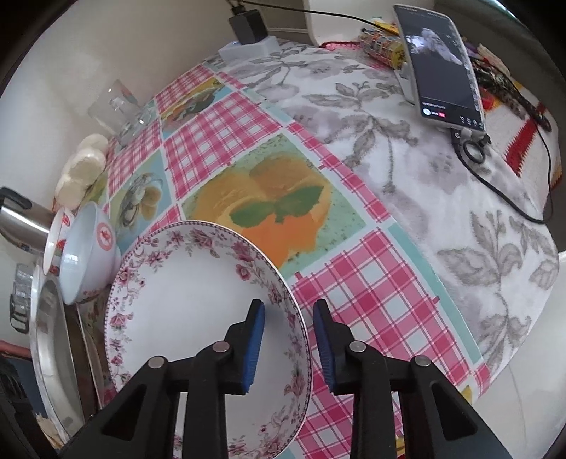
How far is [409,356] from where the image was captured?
0.100m

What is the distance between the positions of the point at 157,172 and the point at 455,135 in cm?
31.0

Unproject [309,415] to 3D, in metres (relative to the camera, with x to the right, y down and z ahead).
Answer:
(0.014, 0.102, 0.104)

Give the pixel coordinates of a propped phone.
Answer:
(442,64)

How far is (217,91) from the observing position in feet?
0.782

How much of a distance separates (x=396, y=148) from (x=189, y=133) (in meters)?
0.227

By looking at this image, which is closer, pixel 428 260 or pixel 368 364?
pixel 368 364

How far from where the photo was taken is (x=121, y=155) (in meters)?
0.271

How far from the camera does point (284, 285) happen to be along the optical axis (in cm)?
10.4

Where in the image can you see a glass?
(117, 109)

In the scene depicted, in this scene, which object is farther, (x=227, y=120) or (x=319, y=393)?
(x=227, y=120)

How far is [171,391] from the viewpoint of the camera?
5.8cm

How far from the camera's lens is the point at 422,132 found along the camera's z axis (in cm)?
14.2

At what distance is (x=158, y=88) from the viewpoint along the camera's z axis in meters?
0.359

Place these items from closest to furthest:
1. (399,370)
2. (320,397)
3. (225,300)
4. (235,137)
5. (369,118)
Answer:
(399,370) < (320,397) < (225,300) < (369,118) < (235,137)

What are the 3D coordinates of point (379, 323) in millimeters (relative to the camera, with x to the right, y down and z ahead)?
(53, 43, 111)

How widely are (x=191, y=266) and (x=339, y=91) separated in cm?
21.9

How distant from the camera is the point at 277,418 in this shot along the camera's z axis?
0.095m

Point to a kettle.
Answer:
(21, 219)

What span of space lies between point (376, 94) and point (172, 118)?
28.0 cm
